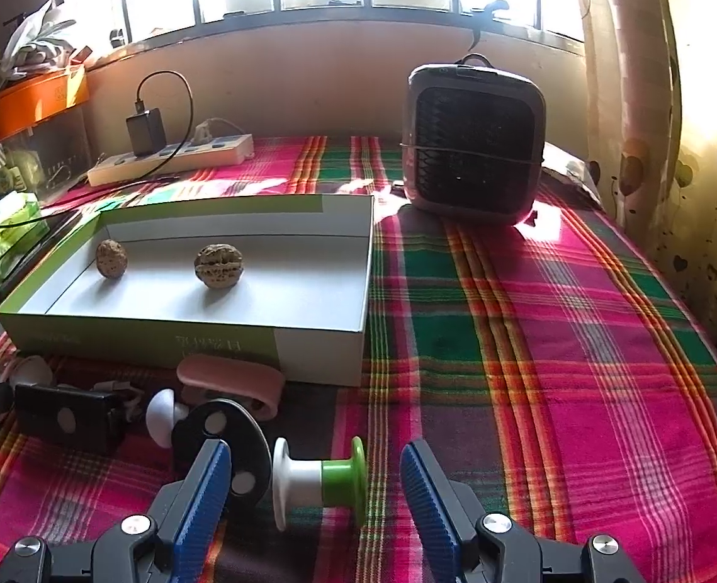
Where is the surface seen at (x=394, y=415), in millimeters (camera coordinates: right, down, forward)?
(17, 55, 168)

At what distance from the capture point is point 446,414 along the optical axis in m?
0.169

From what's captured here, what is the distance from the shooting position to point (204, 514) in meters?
0.078

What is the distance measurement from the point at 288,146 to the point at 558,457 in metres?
0.515

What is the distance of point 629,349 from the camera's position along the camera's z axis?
206 millimetres

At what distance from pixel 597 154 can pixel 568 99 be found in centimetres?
14.9

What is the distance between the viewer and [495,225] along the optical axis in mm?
325

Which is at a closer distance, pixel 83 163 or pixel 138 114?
pixel 138 114

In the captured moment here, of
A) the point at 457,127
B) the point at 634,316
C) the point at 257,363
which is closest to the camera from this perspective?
the point at 257,363

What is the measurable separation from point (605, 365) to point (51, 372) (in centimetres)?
32.5

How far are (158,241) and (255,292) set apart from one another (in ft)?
0.431

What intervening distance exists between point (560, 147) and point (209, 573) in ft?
2.356

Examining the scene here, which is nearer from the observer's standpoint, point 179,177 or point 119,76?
point 179,177

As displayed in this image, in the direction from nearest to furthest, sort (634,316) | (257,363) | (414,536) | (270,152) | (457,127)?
(414,536)
(257,363)
(634,316)
(457,127)
(270,152)

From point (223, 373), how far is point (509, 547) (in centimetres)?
13.2

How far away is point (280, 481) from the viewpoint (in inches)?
4.29

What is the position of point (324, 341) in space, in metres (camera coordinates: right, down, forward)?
(-0.014, 0.021, 0.163)

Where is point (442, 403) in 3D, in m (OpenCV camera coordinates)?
(0.040, 0.051, 0.174)

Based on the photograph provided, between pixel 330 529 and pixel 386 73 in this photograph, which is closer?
pixel 330 529

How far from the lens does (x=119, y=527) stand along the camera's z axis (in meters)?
0.060

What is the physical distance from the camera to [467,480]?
0.465 ft

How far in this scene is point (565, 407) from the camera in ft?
0.560

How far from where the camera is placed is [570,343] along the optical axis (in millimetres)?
209
